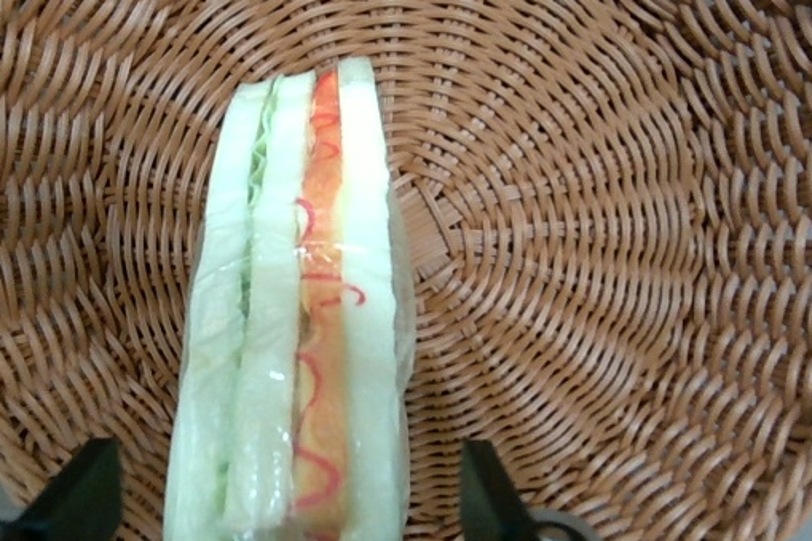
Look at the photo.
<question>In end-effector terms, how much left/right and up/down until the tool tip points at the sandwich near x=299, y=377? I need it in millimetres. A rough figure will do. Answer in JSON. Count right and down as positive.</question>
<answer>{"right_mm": 3, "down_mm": -31}</answer>
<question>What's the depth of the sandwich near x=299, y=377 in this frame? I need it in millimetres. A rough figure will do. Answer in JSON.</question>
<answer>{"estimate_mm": 133}</answer>
